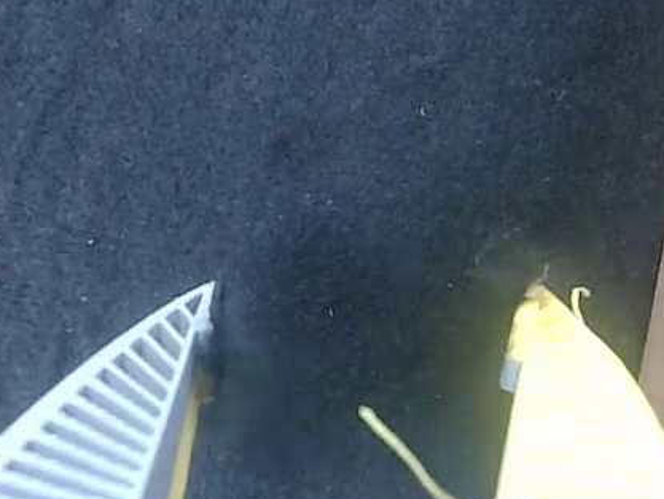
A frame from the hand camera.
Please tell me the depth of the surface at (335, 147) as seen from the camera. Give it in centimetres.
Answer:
15.0
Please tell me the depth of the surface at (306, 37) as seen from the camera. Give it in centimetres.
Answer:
14.9
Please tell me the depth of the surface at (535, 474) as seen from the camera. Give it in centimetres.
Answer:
8.7
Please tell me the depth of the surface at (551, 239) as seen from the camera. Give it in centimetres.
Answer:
15.6
